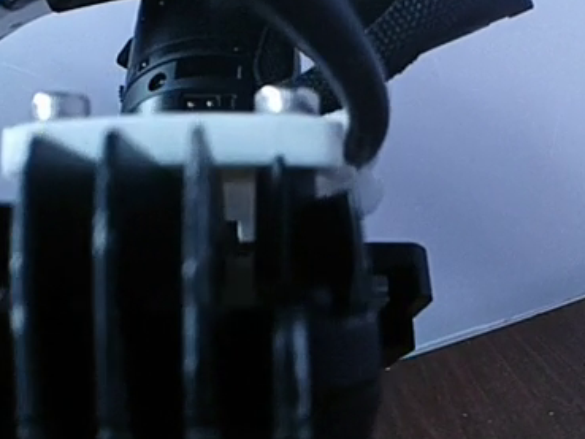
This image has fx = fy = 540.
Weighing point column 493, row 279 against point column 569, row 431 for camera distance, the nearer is point column 569, row 431.
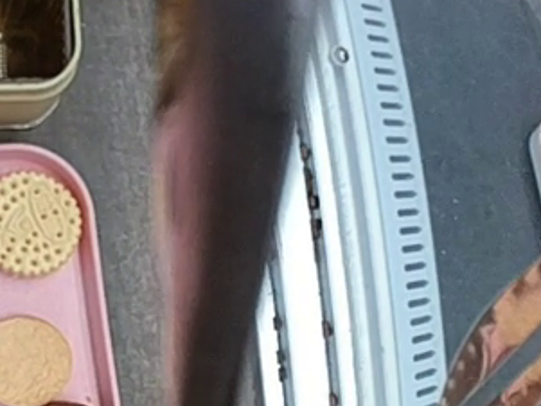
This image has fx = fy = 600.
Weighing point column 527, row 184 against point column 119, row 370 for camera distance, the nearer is point column 119, row 370.
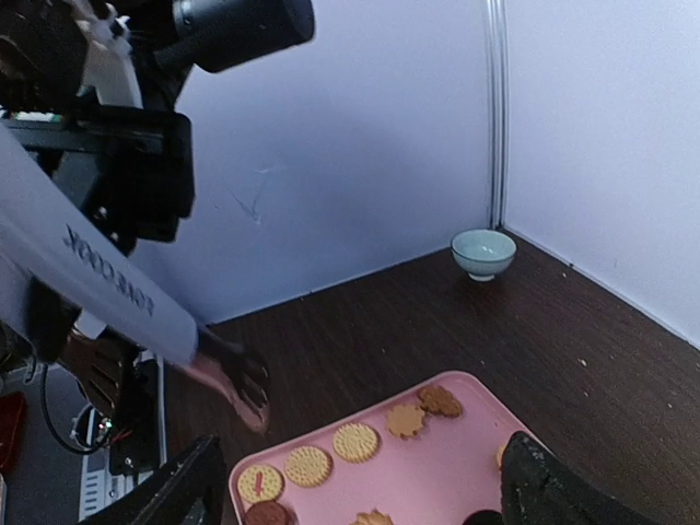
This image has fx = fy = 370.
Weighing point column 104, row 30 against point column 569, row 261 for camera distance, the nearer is point column 104, row 30.
